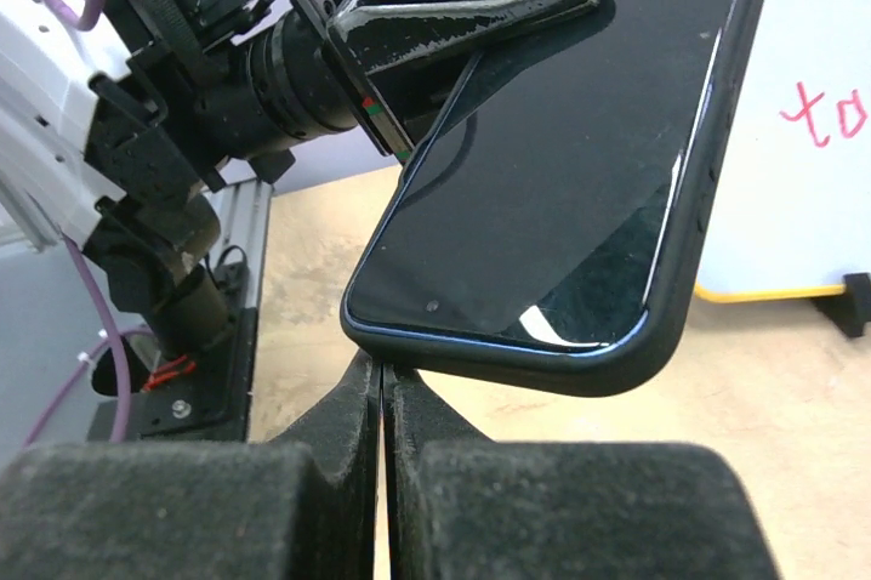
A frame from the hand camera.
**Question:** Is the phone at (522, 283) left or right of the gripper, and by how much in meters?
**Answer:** right: 0.027

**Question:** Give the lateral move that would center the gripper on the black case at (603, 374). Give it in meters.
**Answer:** right: 0.036

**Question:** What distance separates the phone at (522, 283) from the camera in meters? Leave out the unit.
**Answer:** 0.099

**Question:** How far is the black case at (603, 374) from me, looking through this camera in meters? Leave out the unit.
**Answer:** 0.083

